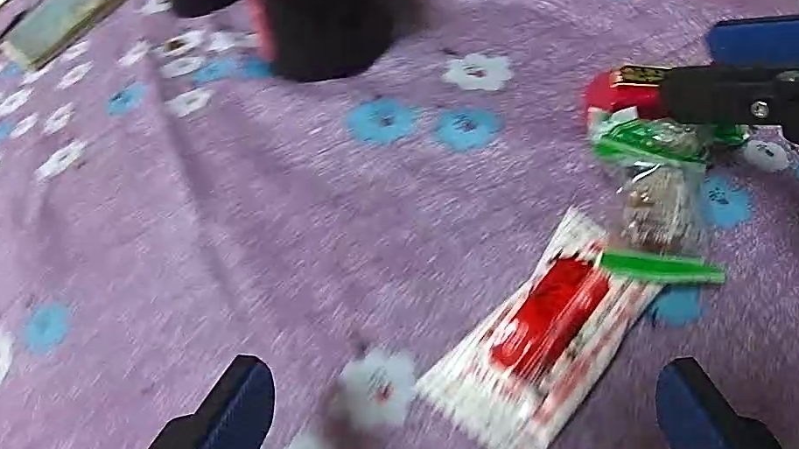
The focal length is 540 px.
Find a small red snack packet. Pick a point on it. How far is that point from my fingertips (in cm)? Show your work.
Where the fingertips would meet: at (463, 351), depth ≈ 13.1 cm
Small red snack packet: at (528, 341), depth ≈ 14.0 cm
Ahead = object depth - fingertip depth = 14.0 - 13.1 = 0.9 cm
Right of the fingertips ≈ 1.7 cm
Down from the fingertips ≈ 0.0 cm
Distance = √(ahead² + right² + down²) = √(0.9² + 1.7² + 0.0²) = 1.9 cm
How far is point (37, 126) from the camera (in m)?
0.208
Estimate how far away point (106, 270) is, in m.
0.158
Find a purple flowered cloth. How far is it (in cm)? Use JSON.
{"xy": [32, 278], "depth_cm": 15.6}
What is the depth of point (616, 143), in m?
0.167
